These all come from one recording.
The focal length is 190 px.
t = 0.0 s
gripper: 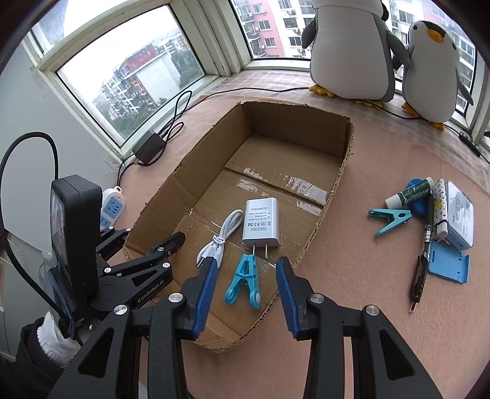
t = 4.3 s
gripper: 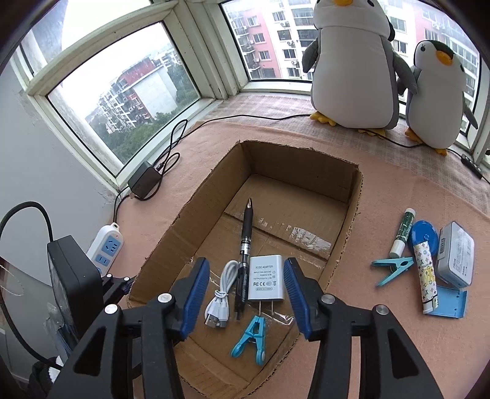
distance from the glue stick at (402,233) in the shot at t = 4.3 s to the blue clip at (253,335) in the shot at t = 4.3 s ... 20 centimeters.
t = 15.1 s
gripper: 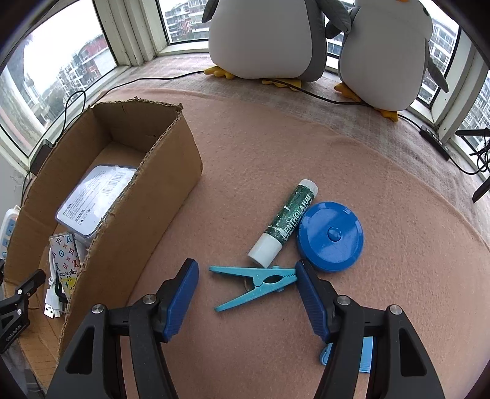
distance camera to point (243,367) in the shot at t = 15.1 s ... 10 centimeters.
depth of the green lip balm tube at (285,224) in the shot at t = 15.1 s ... 12 centimeters.
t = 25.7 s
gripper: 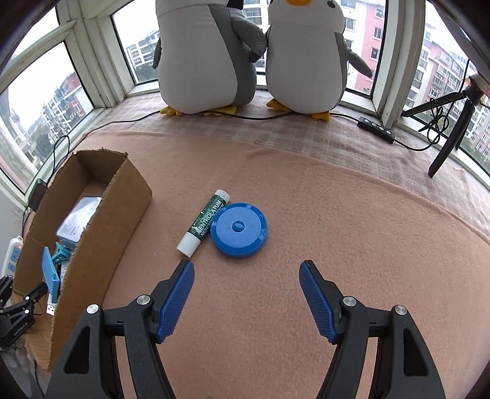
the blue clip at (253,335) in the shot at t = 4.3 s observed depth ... 16 centimeters.
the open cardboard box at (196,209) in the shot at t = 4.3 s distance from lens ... 23 centimeters.
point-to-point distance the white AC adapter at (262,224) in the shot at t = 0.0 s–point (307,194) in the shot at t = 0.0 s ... 7 centimeters.
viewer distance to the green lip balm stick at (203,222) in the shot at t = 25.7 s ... 17 centimeters.
